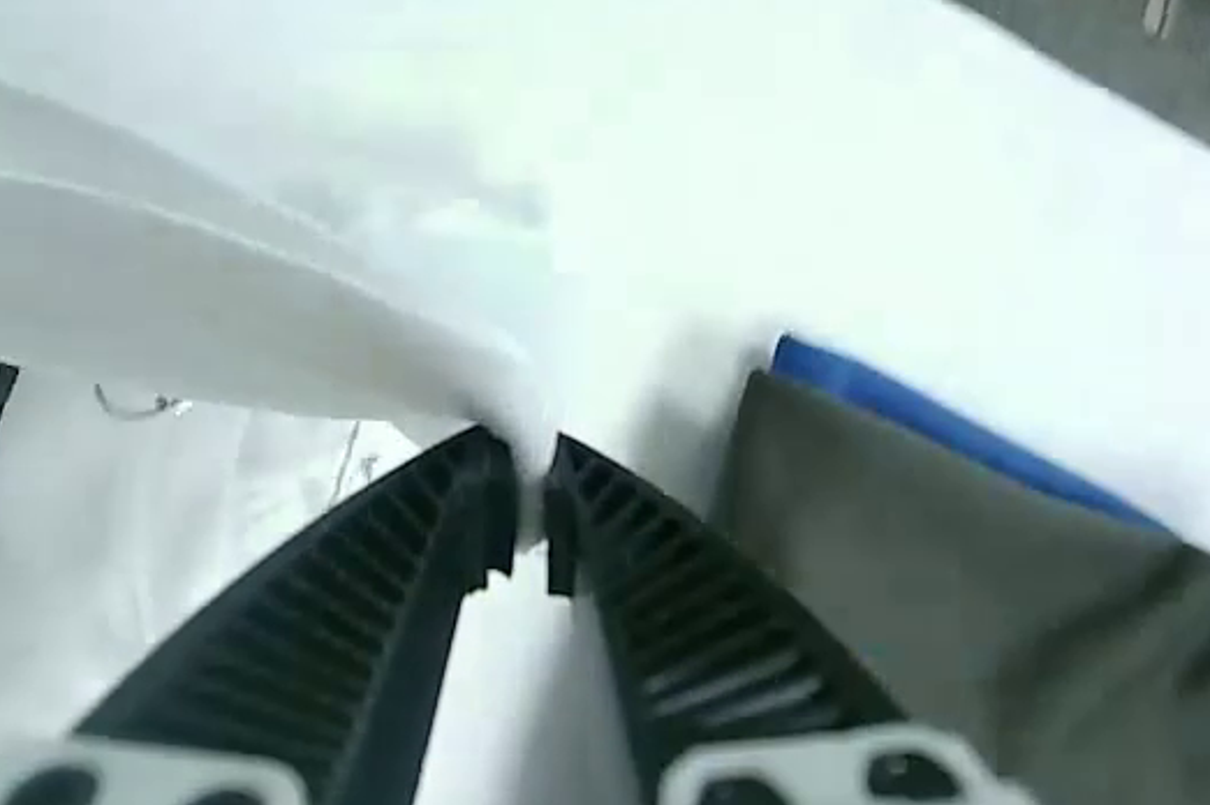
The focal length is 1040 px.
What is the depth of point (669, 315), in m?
0.259
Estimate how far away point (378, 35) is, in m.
0.259
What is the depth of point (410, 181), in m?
0.252
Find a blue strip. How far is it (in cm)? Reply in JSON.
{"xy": [924, 415], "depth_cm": 24.5}
